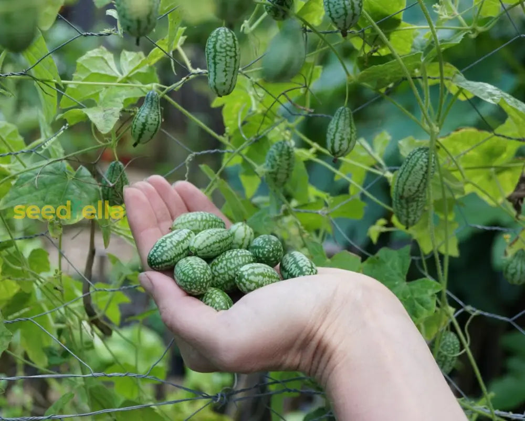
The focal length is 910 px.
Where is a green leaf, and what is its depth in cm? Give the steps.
Location: (106, 94)
Edges: (60, 117), (146, 60)
Apparent span = √((146 − 60)² + (117 − 60)²) = 103 px
Real span ≈ 6.4 cm
Depth = focal length × real span ÷ apparent span = 910 × 6.4 ÷ 103 = 56.5 cm
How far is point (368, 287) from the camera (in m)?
0.493
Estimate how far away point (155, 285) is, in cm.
51.0
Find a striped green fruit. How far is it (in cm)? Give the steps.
Location: (412, 186)
Edges: (403, 225), (421, 146)
Apparent span = √((421 − 403)² + (225 − 146)²) = 81 px
Real span ≈ 4.9 cm
Depth = focal length × real span ÷ apparent span = 910 × 4.9 ÷ 81 = 55.0 cm
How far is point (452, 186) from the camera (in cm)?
60.2
